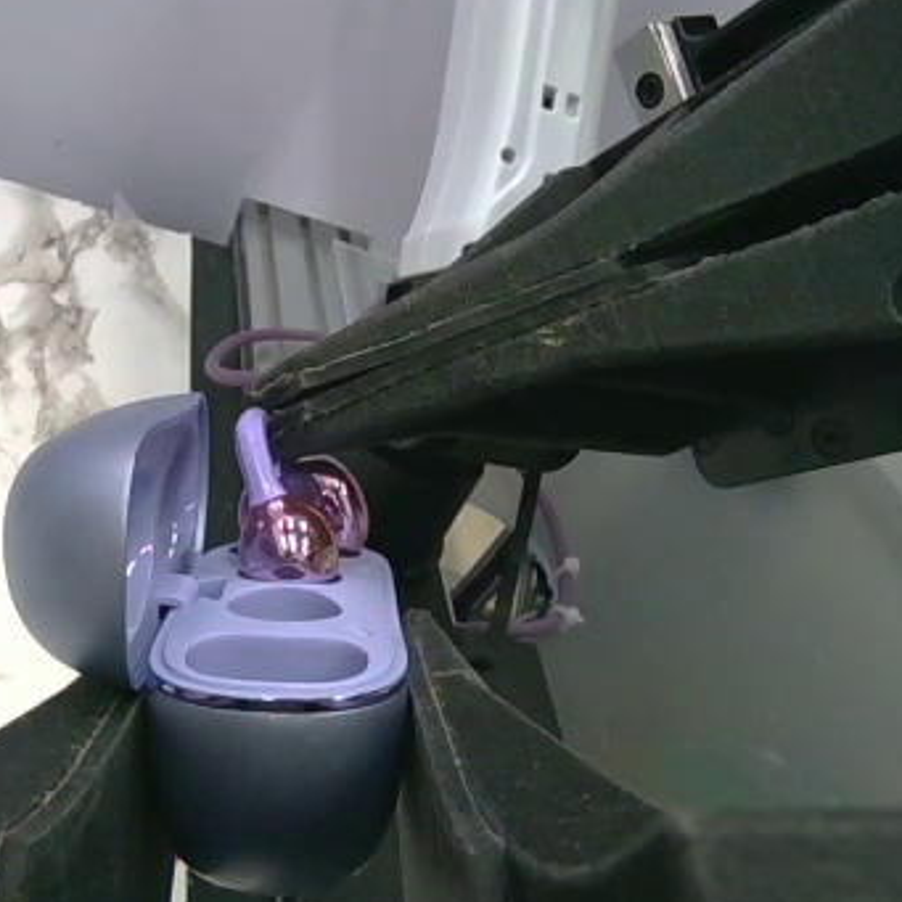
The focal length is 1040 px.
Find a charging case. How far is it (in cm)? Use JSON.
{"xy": [234, 654], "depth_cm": 10.8}
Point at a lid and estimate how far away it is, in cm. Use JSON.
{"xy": [104, 501], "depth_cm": 9.7}
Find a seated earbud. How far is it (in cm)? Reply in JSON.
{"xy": [287, 546], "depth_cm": 13.1}
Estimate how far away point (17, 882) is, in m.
0.070
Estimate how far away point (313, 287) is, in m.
0.635
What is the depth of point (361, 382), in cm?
13.2
